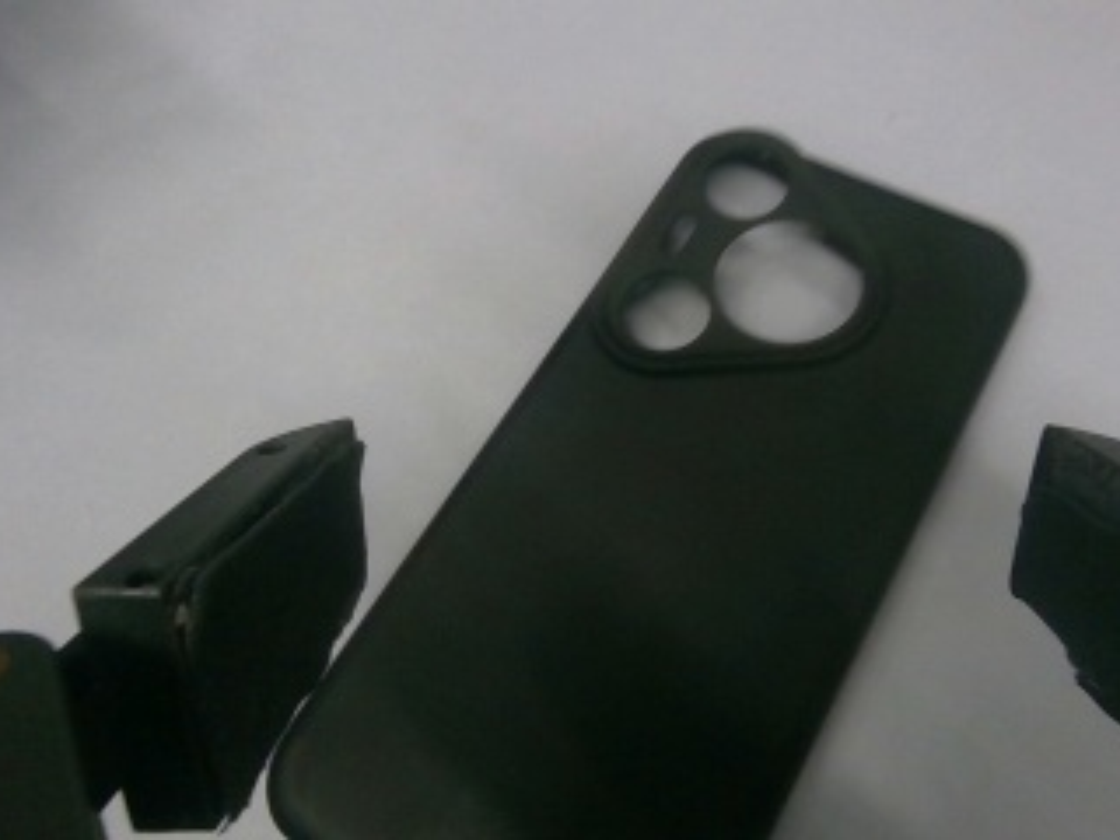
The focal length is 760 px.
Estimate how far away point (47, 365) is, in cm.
17.9
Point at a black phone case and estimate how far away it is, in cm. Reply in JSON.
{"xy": [579, 687], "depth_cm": 12.8}
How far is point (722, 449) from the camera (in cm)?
14.2
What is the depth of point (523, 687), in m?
0.129
